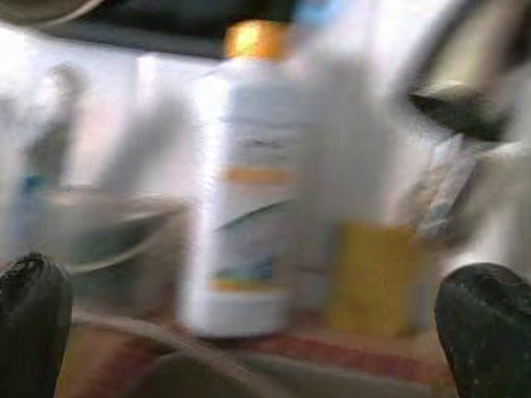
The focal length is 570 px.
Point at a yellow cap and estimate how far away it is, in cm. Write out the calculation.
Position in the image: (250, 38)
Opposite edges: (256, 21), (256, 57)
Size in pixels = 57 - 21 = 36 px
Physical size: about 2.4 cm
Distance = focal length * physical size / size in pixels = 570 * 2.4 / 36 = 38.0 cm
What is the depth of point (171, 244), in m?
0.42
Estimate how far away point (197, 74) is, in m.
0.47
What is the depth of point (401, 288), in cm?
44.4
